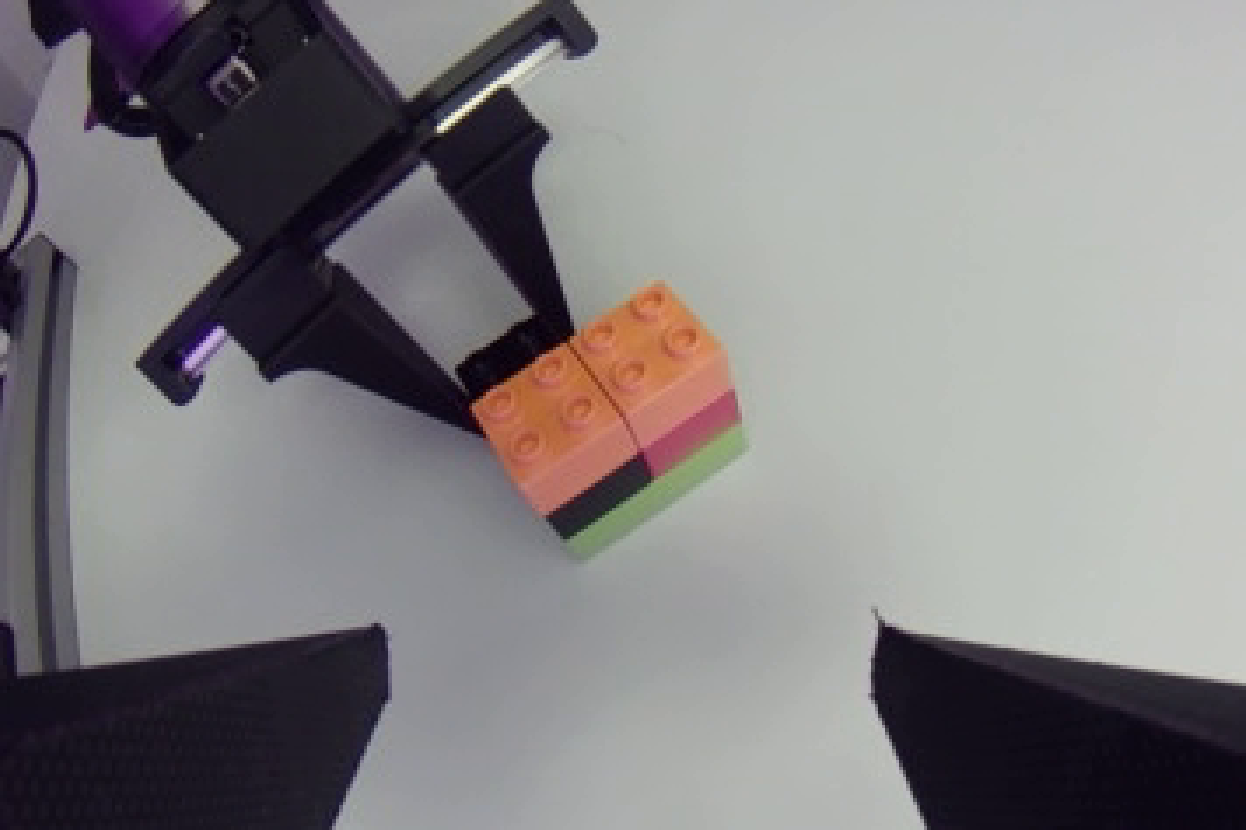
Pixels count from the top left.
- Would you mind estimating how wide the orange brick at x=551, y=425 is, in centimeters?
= 3.0
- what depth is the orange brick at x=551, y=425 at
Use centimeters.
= 20.6
